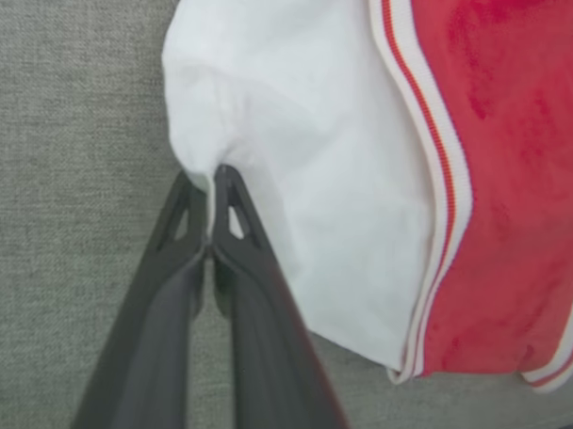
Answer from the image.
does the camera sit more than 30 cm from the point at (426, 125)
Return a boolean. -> False
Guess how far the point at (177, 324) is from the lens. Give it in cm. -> 6.9
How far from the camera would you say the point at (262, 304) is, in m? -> 0.073
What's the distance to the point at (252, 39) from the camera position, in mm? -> 139
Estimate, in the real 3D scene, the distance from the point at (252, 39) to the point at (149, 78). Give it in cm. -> 3.5
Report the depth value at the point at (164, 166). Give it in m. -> 0.137
